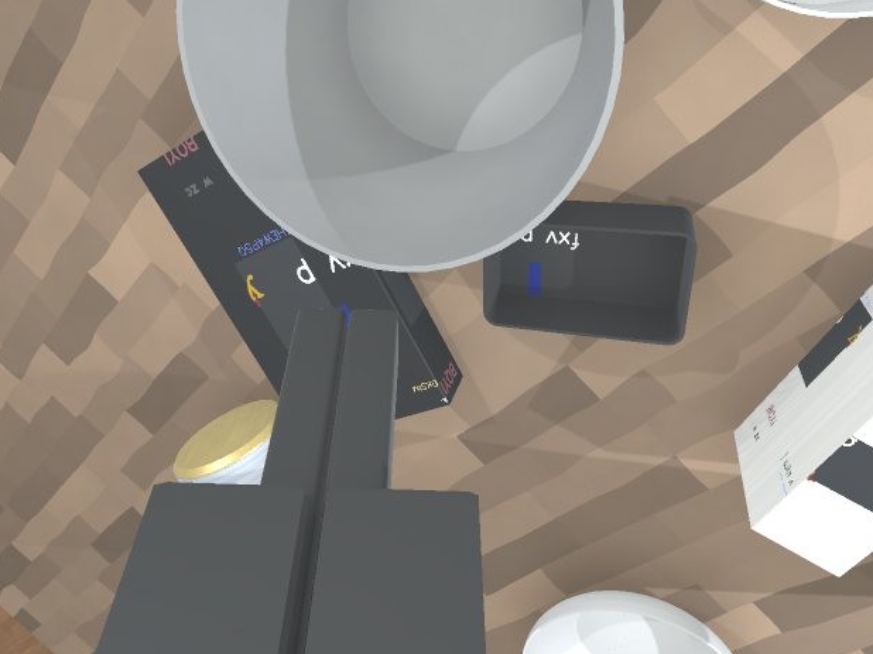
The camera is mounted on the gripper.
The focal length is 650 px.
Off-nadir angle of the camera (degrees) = 33
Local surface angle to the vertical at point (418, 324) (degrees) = 0
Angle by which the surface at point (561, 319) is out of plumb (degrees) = 0
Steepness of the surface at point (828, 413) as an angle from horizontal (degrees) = 90
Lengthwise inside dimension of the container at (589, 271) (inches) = 3.9
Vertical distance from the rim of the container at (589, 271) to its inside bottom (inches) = 1.5
